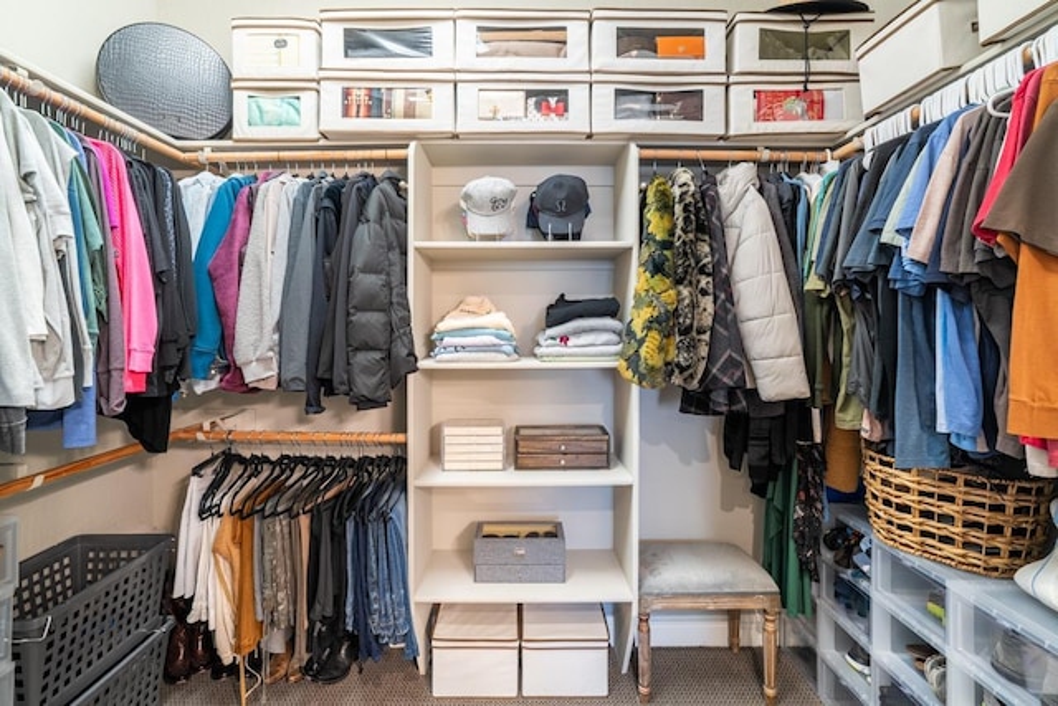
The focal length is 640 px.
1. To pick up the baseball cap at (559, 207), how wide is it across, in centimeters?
20.8cm
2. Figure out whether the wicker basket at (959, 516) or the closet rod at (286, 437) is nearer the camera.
the wicker basket
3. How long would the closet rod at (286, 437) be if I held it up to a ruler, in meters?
0.873m
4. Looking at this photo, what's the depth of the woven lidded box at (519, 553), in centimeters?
229.5cm
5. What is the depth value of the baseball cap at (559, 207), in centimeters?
230.6cm
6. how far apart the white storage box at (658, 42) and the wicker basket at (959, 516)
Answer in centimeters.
175.8cm
